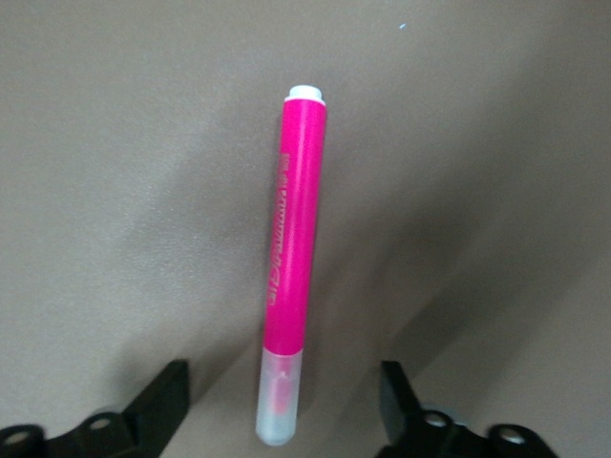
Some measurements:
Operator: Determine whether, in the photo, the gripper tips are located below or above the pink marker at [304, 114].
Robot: below
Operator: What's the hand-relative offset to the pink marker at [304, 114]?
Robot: 0.9 centimetres to the right, 10.6 centimetres up, 2.8 centimetres back
